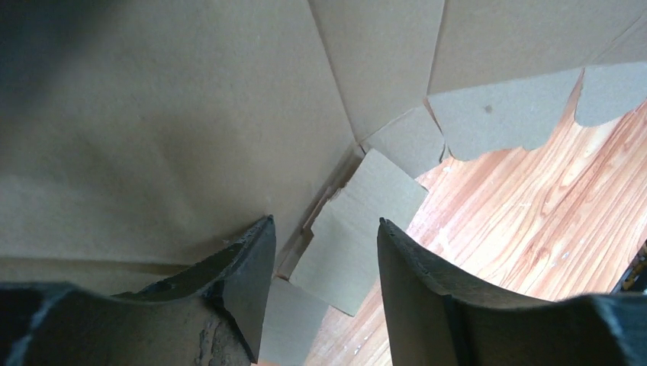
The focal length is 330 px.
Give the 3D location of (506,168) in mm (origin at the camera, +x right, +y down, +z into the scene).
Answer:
(119, -12, 221)

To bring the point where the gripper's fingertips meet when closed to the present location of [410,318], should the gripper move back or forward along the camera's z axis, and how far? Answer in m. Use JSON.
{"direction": "back", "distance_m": 0.060}

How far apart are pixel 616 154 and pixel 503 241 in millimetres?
111

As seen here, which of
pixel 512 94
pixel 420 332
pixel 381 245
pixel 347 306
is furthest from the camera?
pixel 512 94

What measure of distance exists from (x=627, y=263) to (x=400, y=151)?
7.24 inches

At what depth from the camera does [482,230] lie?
21.6 centimetres

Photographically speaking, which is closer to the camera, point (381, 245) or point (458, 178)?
point (381, 245)

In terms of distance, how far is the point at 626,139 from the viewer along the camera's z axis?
237 millimetres

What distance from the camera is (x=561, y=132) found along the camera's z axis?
229mm

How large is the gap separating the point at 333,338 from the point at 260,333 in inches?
3.70

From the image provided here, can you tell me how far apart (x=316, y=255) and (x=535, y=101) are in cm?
17.2

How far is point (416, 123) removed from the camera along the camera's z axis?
0.210m

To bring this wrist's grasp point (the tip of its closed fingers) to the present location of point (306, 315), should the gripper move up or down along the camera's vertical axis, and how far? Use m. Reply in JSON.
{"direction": "down", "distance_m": 0.059}

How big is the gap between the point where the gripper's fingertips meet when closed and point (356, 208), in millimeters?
40

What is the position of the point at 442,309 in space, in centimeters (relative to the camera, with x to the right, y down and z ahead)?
(2.3, 2.5, 6.6)

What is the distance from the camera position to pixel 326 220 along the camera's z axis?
7.18 inches

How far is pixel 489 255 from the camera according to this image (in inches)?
8.48

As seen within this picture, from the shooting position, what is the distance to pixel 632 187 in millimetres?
236

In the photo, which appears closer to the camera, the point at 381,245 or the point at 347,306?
the point at 381,245

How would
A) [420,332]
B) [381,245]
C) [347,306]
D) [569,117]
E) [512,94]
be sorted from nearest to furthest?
[420,332] → [381,245] → [347,306] → [512,94] → [569,117]

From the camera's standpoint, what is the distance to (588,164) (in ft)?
0.758

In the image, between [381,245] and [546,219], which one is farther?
[546,219]

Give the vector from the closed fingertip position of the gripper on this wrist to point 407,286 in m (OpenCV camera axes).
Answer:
(0.023, 0.011, -0.057)

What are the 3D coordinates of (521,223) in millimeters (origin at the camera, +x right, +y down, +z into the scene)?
(129, 25, 220)

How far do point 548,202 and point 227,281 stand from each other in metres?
0.228

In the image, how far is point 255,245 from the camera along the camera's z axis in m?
0.107

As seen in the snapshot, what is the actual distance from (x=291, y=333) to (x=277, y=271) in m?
0.038
